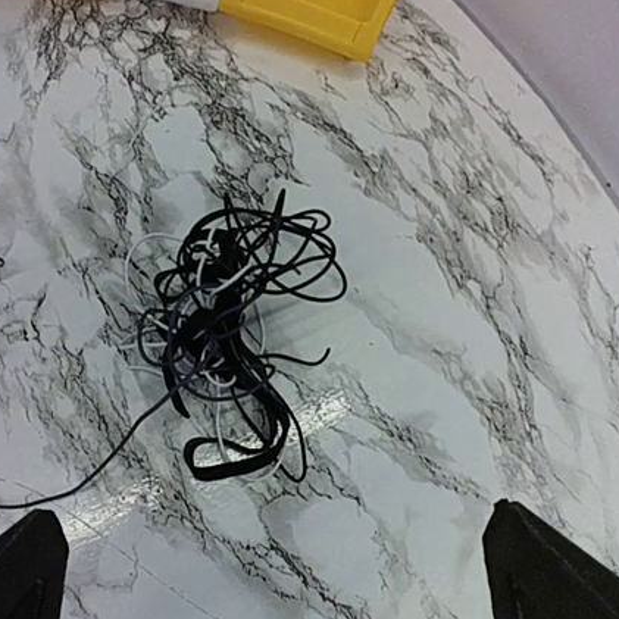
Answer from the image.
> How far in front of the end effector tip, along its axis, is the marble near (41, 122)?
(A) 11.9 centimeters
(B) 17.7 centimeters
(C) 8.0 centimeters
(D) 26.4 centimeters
D
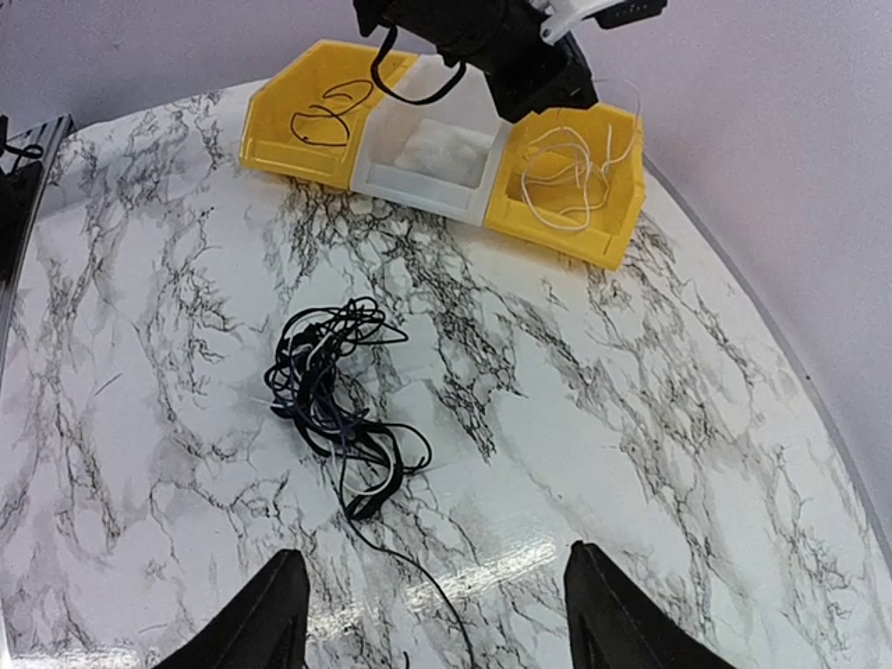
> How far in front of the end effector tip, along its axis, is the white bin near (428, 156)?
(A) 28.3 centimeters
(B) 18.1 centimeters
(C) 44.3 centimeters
C
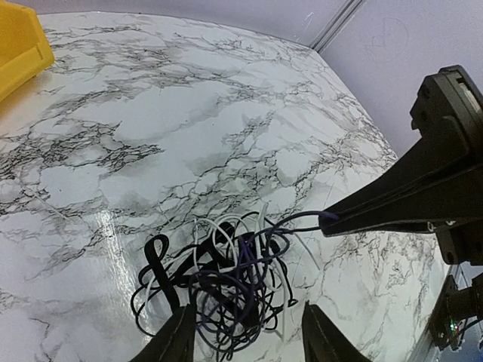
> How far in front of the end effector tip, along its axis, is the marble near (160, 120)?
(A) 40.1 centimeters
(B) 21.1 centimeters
B
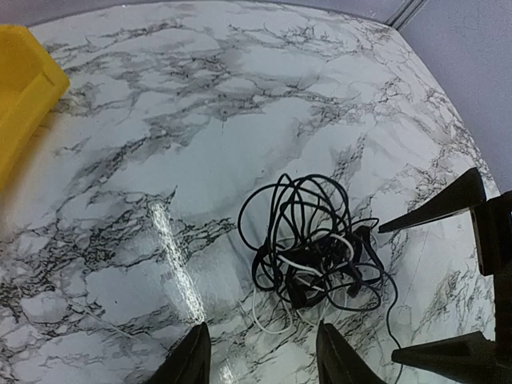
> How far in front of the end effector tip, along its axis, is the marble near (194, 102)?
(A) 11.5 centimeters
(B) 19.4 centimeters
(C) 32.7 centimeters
B
